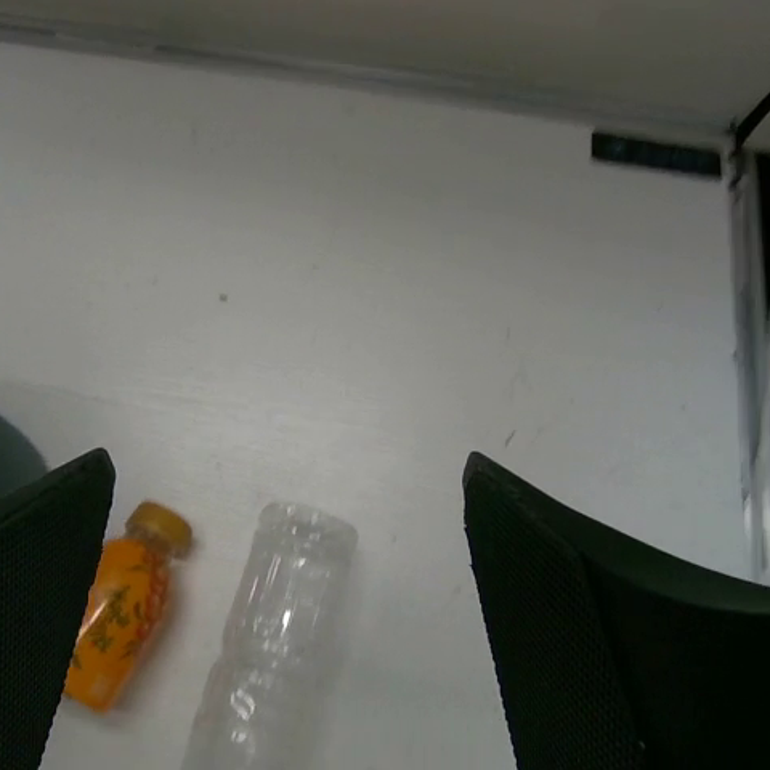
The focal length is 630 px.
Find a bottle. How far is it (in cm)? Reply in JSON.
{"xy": [129, 594], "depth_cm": 35.3}
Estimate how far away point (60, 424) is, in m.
0.446
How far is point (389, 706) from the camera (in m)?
0.389
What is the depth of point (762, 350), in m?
0.497
